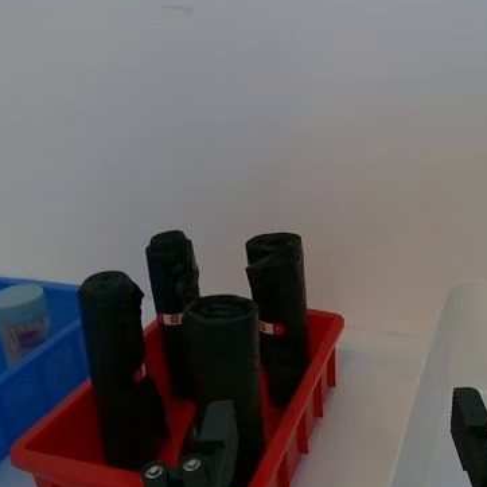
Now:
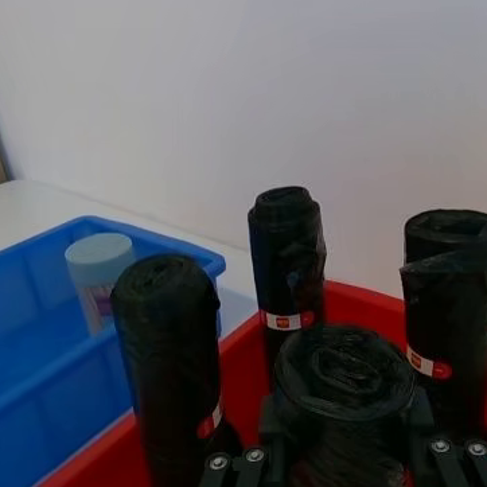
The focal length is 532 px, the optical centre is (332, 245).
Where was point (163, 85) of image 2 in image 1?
[46, 168]
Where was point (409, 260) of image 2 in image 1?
[250, 262]
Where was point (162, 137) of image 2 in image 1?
[45, 209]
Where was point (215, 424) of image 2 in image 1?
[143, 375]
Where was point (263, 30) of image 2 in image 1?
[132, 125]
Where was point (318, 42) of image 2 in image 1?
[175, 133]
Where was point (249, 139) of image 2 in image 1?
[125, 205]
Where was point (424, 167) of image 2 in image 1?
[259, 214]
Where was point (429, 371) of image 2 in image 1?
[271, 331]
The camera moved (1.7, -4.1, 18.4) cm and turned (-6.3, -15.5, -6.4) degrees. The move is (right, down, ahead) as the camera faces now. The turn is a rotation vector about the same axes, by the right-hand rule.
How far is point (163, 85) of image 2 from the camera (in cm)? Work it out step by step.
In image 1: (46, 168)
Lens distortion: small
Corrected for the turn = (46, 168) rotated by (6.3, 15.5, 6.4) degrees = (219, 96)
Disparity in x = 219 - 163 = 56 px
Pixels from centre = 219 - 332 = -113 px
Depth = (focal length * move right - pixels from centre * move ahead) / disparity = (532 * 1.7 - (-113) * 18.4) / 56 = (904.4 - (-2079.2)) / 56 = 2983.6 / 56 = 53.3 cm
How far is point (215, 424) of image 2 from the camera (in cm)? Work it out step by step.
In image 1: (143, 375)
Lens distortion: small
Corrected for the turn = (143, 375) rotated by (6.3, 15.5, 6.4) degrees = (287, 296)
Disparity in y = 296 - 424 = -128 px
Pixels from centre = 296 - 245 = 51 px
Depth = (focal length * move down - pixels from centre * move ahead) / disparity = (532 * (-4.1) - 51 * 18.4) / (-128) = (-2181.2 - 938.4) / (-128) = -3119.6 / (-128) = 24.4 cm
